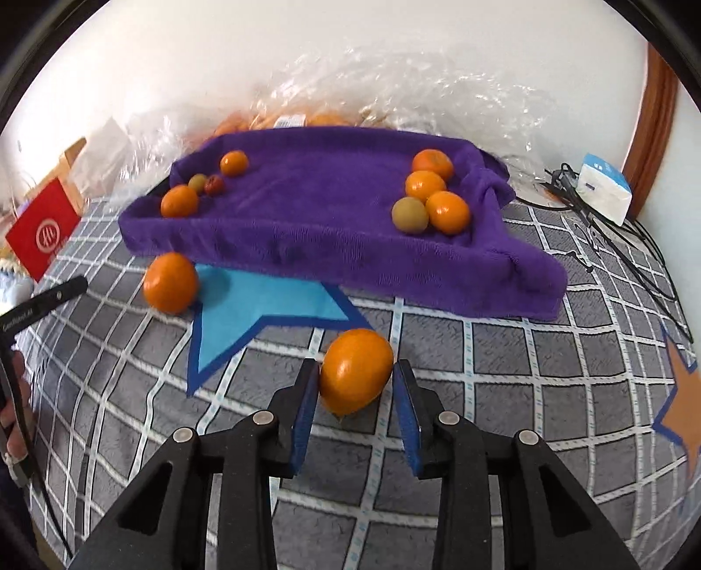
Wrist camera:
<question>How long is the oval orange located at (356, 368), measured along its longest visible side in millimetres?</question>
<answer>39 millimetres</answer>
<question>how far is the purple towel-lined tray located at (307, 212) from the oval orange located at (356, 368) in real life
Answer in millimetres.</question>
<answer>151 millimetres</answer>
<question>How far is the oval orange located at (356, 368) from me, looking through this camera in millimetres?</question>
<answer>104 millimetres</answer>
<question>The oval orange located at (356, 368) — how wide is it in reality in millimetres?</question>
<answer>28 millimetres</answer>
